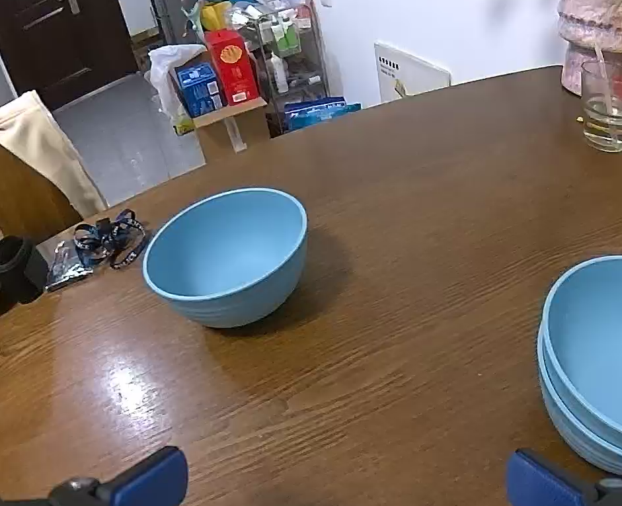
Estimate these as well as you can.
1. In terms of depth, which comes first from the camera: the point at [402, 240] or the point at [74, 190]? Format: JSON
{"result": "point at [402, 240]"}
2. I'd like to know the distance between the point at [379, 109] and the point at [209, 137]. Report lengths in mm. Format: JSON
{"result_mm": 1356}
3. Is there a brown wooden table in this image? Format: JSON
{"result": true}
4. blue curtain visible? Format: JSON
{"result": false}
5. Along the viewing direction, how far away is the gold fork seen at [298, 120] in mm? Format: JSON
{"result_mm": null}
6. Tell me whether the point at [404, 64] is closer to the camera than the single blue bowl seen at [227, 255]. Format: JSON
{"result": false}
